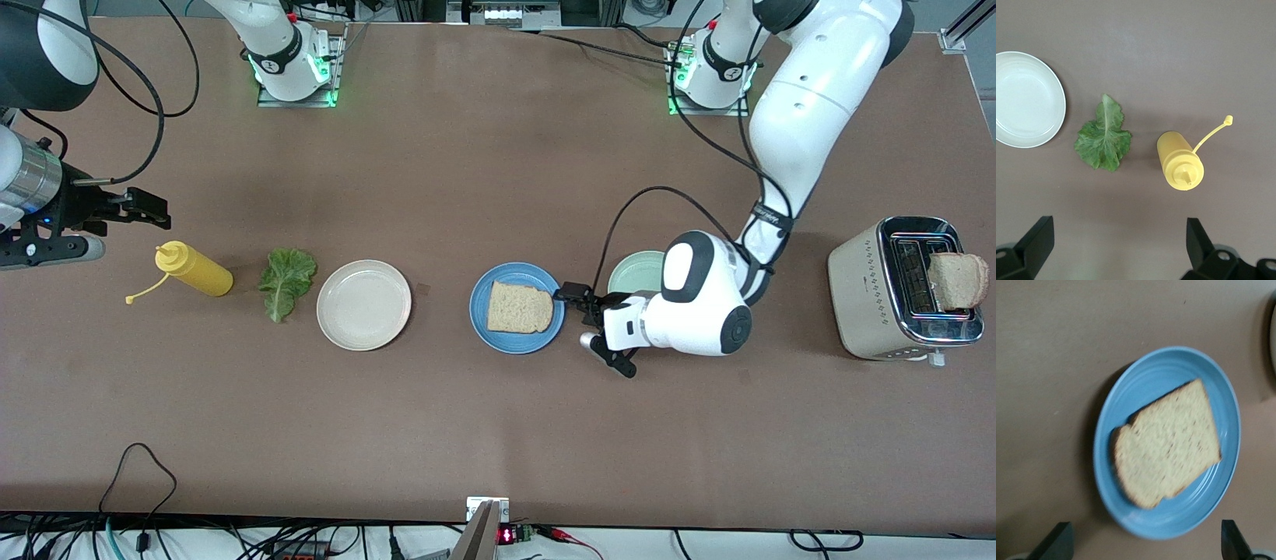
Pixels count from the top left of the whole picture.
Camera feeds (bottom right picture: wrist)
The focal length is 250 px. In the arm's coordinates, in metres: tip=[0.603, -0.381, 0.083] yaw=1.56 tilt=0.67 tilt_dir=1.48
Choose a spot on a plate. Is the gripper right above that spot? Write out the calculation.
Plate: at (1149, 378)
Going straight down, the gripper lands at: (1103, 496)
Gap right in the image: about 0.066 m
Gap up in the image: about 0.104 m
Image right, in the arm's axes = (cos(yaw), sin(yaw)) = (cos(1.56), sin(1.56)) = (0.011, 1.000)
Image up, in the arm's axes = (-sin(yaw), cos(yaw)) = (-1.000, 0.011)
Move = gap right * image right + gap up * image up = 0.066 * (0.011, 1.000) + 0.104 * (-1.000, 0.011) = (-0.103, 0.067) m
Goal = tip + move = (0.603, -0.381) + (-0.103, 0.067) = (0.500, -0.314) m
Distance to move = sqrt((-0.103)^2 + 0.067^2) = 0.123 m
Lined up (within 0.02 m)? 0.123 >= 0.02, so no
